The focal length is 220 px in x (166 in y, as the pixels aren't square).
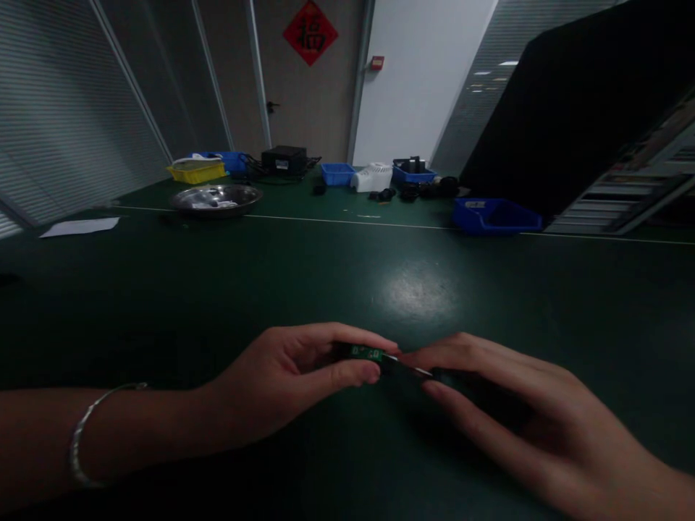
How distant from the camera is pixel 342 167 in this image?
0.782m

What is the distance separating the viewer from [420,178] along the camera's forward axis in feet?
2.296

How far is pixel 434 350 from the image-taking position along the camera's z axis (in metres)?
0.153

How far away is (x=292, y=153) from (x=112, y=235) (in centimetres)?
62.5

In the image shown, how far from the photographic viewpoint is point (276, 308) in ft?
1.845

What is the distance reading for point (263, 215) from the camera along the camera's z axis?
0.489m

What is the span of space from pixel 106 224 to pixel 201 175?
362 mm

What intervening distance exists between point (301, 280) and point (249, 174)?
0.537 metres

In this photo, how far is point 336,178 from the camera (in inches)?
27.20

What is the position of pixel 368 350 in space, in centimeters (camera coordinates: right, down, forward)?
(1.4, 8.5, 16.8)

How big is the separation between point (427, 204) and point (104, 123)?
2.349 metres

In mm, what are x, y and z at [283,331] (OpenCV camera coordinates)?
(-45, 65, 155)

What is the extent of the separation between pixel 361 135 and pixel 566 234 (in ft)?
9.374

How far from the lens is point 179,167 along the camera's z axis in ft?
2.062

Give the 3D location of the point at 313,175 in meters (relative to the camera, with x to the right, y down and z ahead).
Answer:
(-0.122, -0.397, 0.764)

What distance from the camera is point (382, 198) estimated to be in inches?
24.81

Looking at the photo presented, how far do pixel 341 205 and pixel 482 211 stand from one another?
1.063 feet

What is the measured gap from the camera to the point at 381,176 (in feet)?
2.101
